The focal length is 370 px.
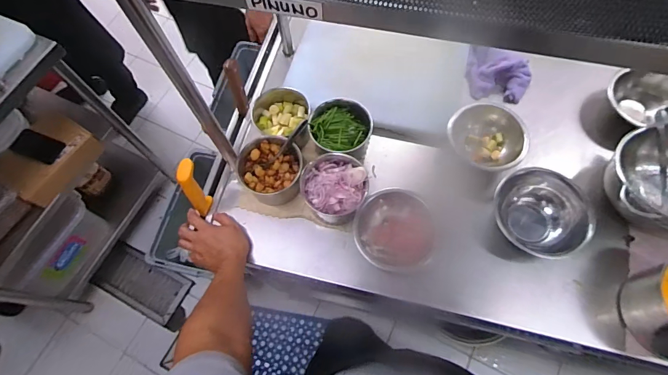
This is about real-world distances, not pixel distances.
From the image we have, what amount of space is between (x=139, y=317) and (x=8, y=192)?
2.414ft

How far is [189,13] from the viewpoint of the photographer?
1.40 meters

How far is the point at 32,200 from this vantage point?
1161 mm

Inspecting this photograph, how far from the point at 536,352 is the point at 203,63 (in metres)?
1.71

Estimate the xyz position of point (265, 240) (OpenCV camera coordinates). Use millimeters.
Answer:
(-138, 106, 757)

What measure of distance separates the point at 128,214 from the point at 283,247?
1148 millimetres

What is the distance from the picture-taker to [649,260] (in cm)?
67.5

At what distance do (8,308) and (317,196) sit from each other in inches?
64.81

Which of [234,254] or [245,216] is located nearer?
[234,254]

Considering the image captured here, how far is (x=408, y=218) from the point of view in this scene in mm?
745

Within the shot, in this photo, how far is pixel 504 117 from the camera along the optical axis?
77.2cm

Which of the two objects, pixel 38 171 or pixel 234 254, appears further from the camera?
pixel 38 171

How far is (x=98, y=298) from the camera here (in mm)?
1607

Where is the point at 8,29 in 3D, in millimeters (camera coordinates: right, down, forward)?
(-827, -402, 951)

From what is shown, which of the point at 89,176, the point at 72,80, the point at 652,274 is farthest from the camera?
the point at 89,176

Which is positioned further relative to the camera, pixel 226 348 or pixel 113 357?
pixel 113 357

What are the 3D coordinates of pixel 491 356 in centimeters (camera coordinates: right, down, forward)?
(61.7, 66.1, 146.6)

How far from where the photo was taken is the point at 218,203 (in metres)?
0.79

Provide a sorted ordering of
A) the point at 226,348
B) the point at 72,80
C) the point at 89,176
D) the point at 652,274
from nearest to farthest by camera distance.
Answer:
1. the point at 226,348
2. the point at 652,274
3. the point at 72,80
4. the point at 89,176

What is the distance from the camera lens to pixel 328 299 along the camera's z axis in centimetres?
156.4

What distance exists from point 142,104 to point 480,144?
1767 mm

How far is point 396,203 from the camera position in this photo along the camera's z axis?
740 millimetres

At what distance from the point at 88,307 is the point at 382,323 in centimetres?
124.3
